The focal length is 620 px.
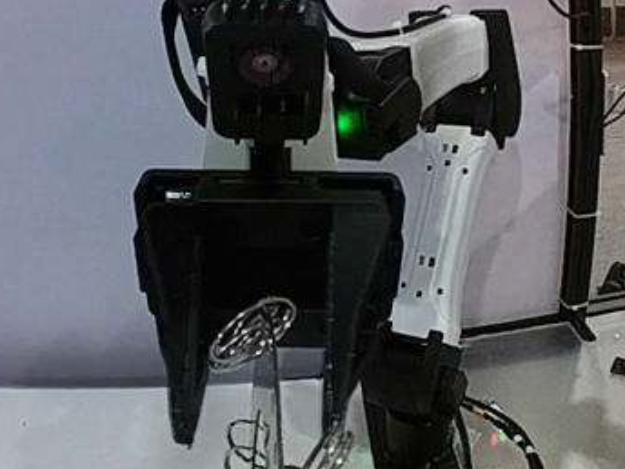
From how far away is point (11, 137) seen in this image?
2.192 feet

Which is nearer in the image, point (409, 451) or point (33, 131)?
point (409, 451)

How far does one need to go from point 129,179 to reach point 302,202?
52.1cm

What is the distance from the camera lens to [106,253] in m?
0.730

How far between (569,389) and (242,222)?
22.44 inches

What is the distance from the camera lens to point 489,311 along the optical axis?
79.2cm

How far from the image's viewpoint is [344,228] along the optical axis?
0.210 m

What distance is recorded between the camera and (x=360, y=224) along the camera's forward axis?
8.32 inches

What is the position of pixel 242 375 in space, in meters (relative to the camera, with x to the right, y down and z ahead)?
(-0.084, 0.174, 0.756)

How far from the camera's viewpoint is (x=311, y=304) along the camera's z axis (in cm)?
24.3

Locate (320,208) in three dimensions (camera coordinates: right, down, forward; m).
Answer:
(0.003, -0.009, 0.218)

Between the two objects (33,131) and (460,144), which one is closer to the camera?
(460,144)

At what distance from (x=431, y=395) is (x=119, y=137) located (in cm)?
43.4

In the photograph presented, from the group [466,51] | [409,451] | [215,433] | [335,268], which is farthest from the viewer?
[215,433]

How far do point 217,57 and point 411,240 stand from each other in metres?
0.376

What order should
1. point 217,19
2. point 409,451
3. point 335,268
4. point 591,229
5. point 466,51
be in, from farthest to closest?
point 591,229 > point 409,451 > point 466,51 > point 335,268 > point 217,19

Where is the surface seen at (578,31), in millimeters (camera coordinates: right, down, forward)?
(304, -219, 633)

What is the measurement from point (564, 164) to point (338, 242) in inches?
23.43

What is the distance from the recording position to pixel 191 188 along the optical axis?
0.758ft

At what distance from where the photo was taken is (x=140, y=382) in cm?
81.1

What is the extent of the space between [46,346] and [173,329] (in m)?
0.680

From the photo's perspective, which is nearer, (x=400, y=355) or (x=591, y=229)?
(x=400, y=355)

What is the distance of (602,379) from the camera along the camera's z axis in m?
0.664
